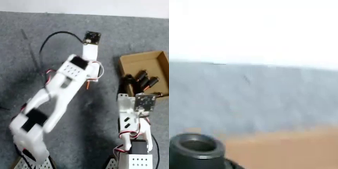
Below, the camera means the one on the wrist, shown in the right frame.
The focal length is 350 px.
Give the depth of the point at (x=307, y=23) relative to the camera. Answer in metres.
0.452 m
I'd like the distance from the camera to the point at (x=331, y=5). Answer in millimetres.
443 mm
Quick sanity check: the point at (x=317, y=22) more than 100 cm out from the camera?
nope
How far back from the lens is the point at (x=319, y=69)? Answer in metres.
0.483 m
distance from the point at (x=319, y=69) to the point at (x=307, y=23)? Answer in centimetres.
6.7 cm
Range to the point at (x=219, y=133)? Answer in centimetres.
33.4 cm
